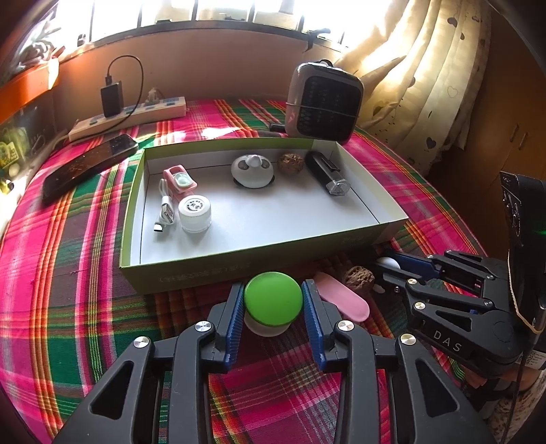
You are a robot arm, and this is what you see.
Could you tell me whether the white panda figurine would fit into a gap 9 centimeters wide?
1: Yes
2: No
1
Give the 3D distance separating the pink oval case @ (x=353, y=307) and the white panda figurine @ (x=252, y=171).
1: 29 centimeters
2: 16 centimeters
2
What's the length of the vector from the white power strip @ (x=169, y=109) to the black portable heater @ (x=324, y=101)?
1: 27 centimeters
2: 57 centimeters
1
